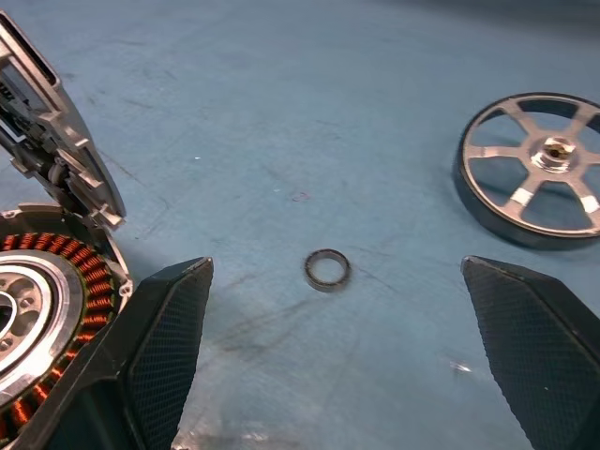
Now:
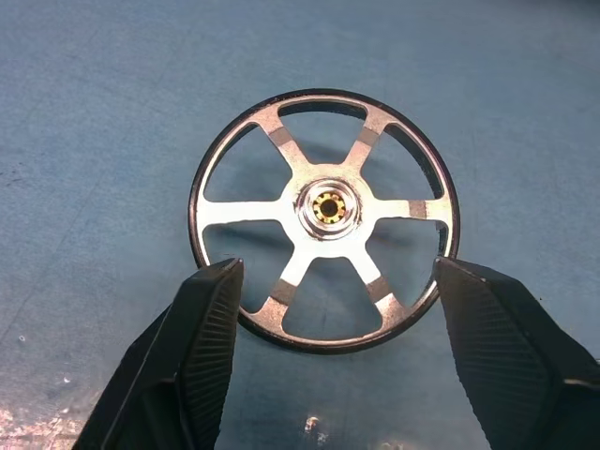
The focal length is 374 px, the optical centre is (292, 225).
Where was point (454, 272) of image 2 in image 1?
on the gripper
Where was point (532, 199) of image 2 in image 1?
out of view
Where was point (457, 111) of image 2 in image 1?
out of view
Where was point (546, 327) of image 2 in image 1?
on the gripper
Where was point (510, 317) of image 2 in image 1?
on the gripper
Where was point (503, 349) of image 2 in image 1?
on the gripper
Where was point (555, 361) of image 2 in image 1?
on the gripper
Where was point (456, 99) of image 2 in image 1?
out of view
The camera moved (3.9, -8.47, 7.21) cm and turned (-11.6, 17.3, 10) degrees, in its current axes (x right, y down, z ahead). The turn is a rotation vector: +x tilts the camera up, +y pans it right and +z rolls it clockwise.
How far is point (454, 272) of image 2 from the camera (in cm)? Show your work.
Same point in image 1: it moves with the camera, so can't triangulate
Depth by eye: about 9.4 cm
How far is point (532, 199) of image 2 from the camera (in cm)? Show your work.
Same point in image 1: out of view, so can't triangulate
Depth by eye: about 19.0 cm
